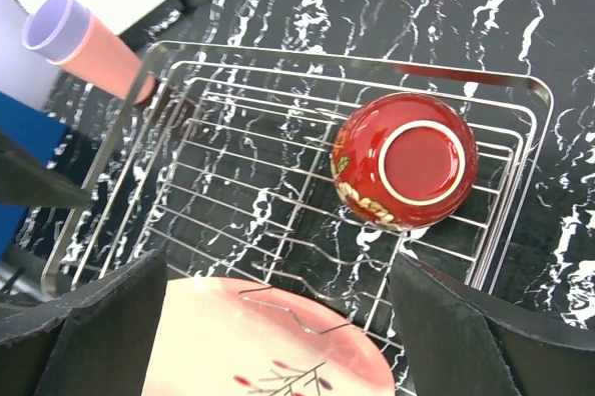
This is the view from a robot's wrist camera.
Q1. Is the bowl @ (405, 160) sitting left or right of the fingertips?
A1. right

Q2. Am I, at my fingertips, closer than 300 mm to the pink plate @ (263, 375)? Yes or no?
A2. yes

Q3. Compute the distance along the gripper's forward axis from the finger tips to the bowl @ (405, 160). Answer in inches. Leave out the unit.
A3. 5

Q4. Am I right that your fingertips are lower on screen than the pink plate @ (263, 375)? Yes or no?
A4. no

